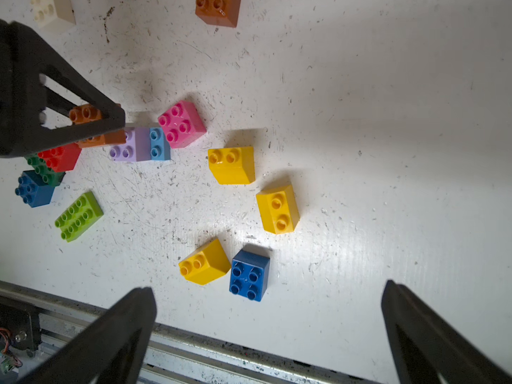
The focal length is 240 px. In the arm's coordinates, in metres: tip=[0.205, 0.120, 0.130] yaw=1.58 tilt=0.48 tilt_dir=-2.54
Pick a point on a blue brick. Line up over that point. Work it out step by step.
Blue brick: pixel (250, 265)
Spot straight below the gripper: (302, 219)
Gap right in the image ≈ -0.044 m
Gap up in the image ≈ -0.041 m
Image right, in the arm's axes = (cos(yaw), sin(yaw)) = (cos(1.58), sin(1.58)) = (-0.009, 1.000)
Image up, in the arm's axes = (-sin(yaw), cos(yaw)) = (-1.000, -0.009)
Move = gap right × image right + gap up × image up = -0.044 × (-0.009, 1.000) + (-0.041) × (-1.000, -0.009) = (0.041, -0.044) m
Target = tip + move = (0.205, 0.120) + (0.041, -0.044) = (0.246, 0.076) m
Length of the move = √(0.041² + (-0.044)²) = 0.060 m
Already lined up (within 0.02 m)? 0.060 ≥ 0.02, so no
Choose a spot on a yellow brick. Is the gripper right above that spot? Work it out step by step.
Yellow brick: pixel (231, 162)
Spot straight below the gripper: (302, 219)
Gap right in the image ≈ -0.055 m
Gap up in the image ≈ 0.048 m
Image right, in the arm's axes = (cos(yaw), sin(yaw)) = (cos(1.58), sin(1.58)) = (-0.009, 1.000)
Image up, in the arm's axes = (-sin(yaw), cos(yaw)) = (-1.000, -0.009)
Move = gap right × image right + gap up × image up = -0.055 × (-0.009, 1.000) + 0.048 × (-1.000, -0.009) = (-0.048, -0.055) m
Target = tip + move = (0.205, 0.120) + (-0.048, -0.055) = (0.157, 0.065) m
Length of the move = √((-0.048)² + (-0.055)²) = 0.073 m
Lined up (within 0.02 m)? 0.073 ≥ 0.02, so no
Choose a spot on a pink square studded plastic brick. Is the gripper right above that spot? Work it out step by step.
Pink square studded plastic brick: pixel (182, 125)
Spot straight below the gripper: (302, 219)
Gap right in the image ≈ -0.108 m
Gap up in the image ≈ 0.077 m
Image right, in the arm's axes = (cos(yaw), sin(yaw)) = (cos(1.58), sin(1.58)) = (-0.009, 1.000)
Image up, in the arm's axes = (-sin(yaw), cos(yaw)) = (-1.000, -0.009)
Move = gap right × image right + gap up × image up = -0.108 × (-0.009, 1.000) + 0.077 × (-1.000, -0.009) = (-0.076, -0.109) m
Target = tip + move = (0.205, 0.120) + (-0.076, -0.109) = (0.129, 0.011) m
Length of the move = √((-0.076)² + (-0.109)²) = 0.133 m
Lined up (within 0.02 m)? 0.133 ≥ 0.02, so no
